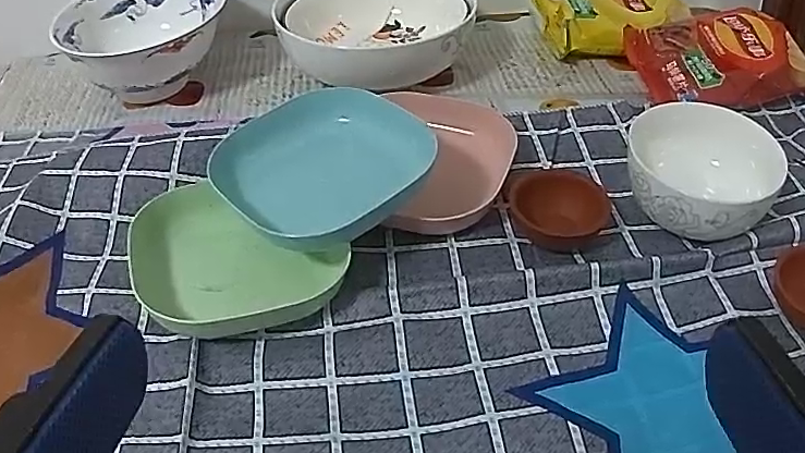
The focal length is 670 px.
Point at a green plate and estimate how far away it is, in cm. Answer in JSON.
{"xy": [206, 276], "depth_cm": 42.3}
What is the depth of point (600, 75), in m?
0.656
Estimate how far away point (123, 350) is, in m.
0.098
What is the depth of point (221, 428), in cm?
33.7
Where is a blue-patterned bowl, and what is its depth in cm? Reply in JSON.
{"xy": [145, 20], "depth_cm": 67.2}
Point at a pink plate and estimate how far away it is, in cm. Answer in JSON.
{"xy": [478, 143], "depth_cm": 53.4}
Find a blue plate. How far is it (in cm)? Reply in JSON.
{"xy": [320, 167], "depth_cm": 47.6}
